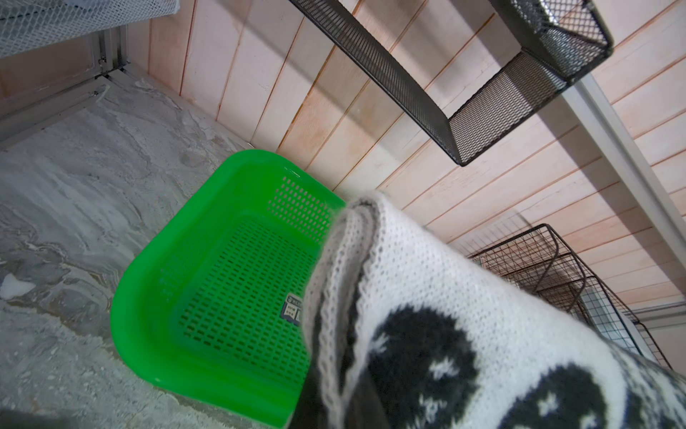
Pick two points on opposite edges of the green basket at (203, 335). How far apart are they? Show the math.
Actual size ≈ 25.5 cm
Edges: (189, 396), (273, 153)
Size in the image = √((273 - 189)² + (396 - 153)²) = 257 px
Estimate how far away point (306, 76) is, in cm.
37.3
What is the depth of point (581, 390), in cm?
13.8
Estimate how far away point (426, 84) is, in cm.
35.1
